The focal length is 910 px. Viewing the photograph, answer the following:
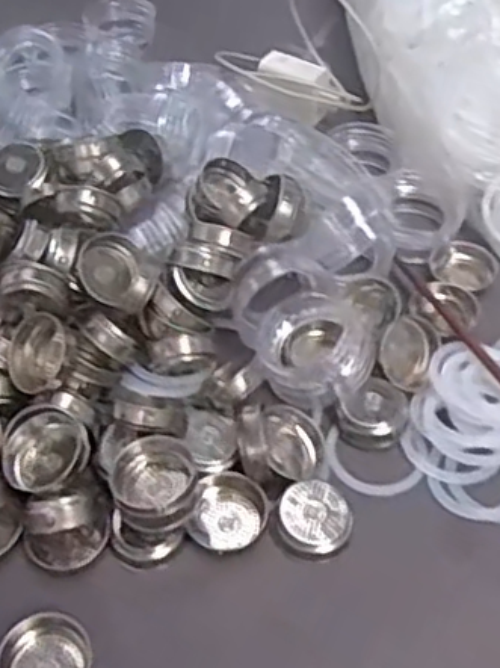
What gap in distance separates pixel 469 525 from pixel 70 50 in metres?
0.492

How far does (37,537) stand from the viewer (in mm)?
508

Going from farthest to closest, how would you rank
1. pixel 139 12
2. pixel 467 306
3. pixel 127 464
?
pixel 139 12
pixel 467 306
pixel 127 464

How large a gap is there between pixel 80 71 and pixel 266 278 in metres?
0.300

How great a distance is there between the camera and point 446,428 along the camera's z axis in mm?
547

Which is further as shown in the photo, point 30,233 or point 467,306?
point 467,306

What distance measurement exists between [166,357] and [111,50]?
343mm

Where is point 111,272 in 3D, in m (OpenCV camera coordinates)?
(-0.087, -0.039, 0.567)

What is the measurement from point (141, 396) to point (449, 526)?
0.623 ft

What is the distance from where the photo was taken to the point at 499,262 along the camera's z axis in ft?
2.096

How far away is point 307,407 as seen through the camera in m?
0.566

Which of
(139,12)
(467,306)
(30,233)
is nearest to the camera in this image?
(30,233)

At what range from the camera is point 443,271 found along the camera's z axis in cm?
64.5

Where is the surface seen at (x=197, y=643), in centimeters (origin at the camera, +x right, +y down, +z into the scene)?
(-2.7, 15.2, 47.9)

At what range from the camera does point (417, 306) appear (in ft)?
2.049

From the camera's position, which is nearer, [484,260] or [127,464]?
[127,464]

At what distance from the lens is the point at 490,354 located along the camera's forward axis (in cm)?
57.0

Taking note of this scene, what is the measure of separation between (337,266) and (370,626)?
233mm

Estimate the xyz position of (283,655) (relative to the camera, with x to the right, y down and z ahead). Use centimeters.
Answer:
(1.6, 15.8, 47.9)

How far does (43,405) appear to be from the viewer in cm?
52.0

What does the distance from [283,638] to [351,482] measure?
0.095m

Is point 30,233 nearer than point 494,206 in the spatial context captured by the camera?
Yes

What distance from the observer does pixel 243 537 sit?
1.694 feet
